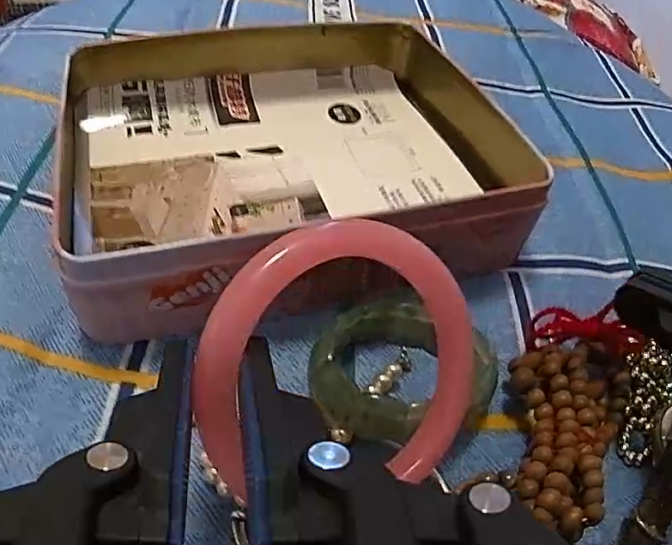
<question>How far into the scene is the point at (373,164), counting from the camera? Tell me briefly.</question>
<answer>The depth at the point at (373,164) is 0.272 m.</answer>
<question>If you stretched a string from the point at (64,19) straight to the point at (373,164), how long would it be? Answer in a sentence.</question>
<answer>The point at (64,19) and the point at (373,164) sit about 0.253 m from each other.</answer>
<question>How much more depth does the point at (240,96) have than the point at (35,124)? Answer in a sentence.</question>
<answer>The range offset of the point at (240,96) beyond the point at (35,124) is 0.040 m.</answer>
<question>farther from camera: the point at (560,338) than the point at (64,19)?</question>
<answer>No.</answer>
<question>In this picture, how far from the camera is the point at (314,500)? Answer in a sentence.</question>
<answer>The point at (314,500) appears at a camera distance of 0.079 m.</answer>
